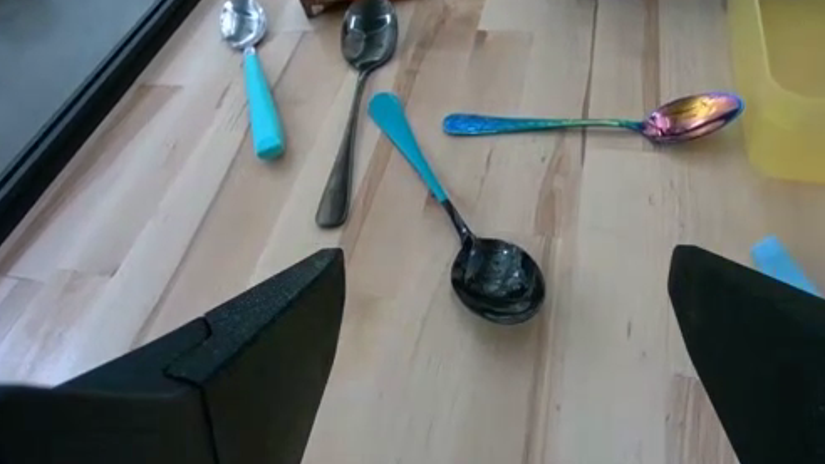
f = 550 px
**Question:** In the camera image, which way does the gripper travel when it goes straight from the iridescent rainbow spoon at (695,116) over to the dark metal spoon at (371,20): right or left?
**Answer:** left

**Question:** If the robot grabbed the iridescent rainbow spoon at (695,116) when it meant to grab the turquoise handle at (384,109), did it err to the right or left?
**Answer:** right

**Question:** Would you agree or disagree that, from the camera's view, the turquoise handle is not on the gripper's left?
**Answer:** disagree

